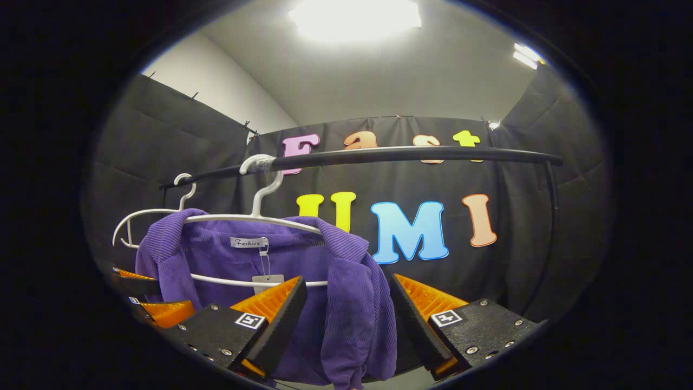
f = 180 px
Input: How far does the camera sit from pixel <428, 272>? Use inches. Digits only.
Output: 24.5
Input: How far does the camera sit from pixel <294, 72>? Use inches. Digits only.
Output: 59.4
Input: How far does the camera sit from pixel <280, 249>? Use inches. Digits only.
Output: 8.9
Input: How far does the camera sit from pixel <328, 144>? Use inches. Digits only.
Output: 39.5
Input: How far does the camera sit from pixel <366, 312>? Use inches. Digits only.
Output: 7.2
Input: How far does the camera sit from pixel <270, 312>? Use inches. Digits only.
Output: 3.2
